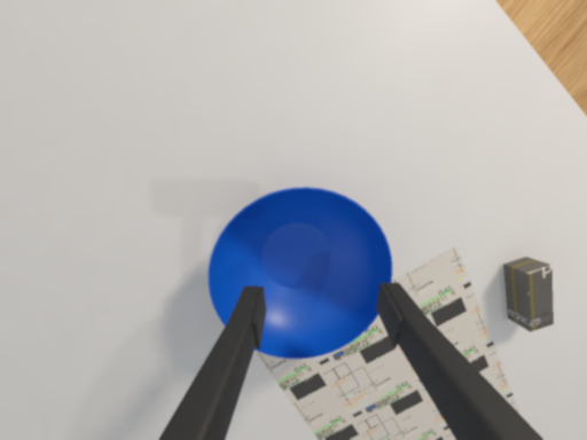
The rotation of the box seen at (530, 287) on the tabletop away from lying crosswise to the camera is 73°.
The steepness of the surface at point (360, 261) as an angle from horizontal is 48°.
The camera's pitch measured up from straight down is 13°.
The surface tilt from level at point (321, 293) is 35°.
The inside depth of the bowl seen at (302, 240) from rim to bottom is 4.2 cm.
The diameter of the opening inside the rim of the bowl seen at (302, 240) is 11.8 cm.
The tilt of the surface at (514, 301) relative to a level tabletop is 90°.
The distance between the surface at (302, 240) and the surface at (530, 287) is 20.3 cm.
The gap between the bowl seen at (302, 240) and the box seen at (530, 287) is 13.8 cm.
